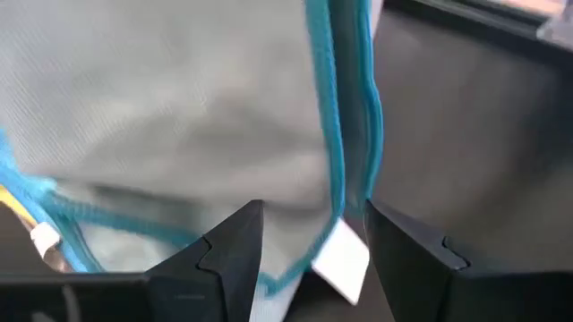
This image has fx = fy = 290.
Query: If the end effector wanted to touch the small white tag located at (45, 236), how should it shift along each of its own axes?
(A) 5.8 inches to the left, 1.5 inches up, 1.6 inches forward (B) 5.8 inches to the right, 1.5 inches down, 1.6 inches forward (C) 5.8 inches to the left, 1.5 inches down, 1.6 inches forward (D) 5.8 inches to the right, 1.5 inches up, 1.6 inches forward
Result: (C) 5.8 inches to the left, 1.5 inches down, 1.6 inches forward
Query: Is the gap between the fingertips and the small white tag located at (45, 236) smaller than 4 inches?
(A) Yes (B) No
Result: (B) No
